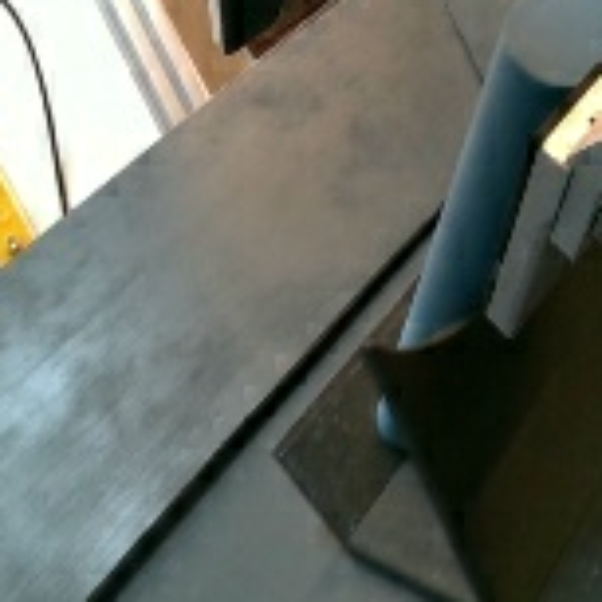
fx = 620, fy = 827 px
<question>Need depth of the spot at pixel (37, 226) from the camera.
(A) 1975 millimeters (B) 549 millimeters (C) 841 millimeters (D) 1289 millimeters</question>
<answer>B</answer>
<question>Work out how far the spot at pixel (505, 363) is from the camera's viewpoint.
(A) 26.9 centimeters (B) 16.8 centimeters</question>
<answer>B</answer>
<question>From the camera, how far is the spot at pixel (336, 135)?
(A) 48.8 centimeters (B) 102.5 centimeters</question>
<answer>A</answer>
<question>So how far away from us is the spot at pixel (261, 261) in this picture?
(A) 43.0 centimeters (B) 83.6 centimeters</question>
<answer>A</answer>
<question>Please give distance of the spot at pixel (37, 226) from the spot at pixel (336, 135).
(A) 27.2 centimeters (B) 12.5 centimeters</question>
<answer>A</answer>
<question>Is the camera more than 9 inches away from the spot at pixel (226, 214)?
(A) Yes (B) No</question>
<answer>A</answer>
